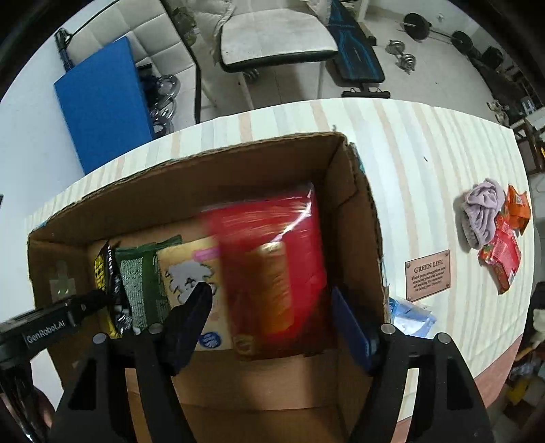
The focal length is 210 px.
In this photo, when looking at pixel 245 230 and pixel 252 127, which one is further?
pixel 252 127

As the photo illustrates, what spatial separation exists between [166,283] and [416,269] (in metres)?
0.243

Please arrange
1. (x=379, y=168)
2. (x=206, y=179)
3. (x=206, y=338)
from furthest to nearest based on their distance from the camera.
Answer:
(x=379, y=168), (x=206, y=338), (x=206, y=179)

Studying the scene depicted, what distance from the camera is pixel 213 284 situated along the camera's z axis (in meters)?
0.143

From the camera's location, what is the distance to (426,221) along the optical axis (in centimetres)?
18.5

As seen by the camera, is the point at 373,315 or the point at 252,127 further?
the point at 252,127

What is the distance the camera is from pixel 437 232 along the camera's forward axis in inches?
7.21

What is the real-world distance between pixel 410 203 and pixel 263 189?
0.159 meters

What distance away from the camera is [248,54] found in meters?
0.516

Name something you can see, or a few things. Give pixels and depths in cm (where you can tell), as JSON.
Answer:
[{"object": "red pack", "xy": [273, 266], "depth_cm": 12.8}, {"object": "purple cloth", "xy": [482, 215]}]

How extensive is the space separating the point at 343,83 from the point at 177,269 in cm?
120.8

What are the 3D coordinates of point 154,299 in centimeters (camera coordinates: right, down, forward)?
(-10.4, 6.1, 15.9)

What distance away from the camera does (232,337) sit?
0.457 ft

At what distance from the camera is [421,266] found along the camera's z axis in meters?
0.184

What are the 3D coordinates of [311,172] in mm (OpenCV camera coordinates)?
(25, -36, 126)

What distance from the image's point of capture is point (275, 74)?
0.924 m

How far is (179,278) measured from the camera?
145 millimetres

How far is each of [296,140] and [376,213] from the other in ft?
0.157
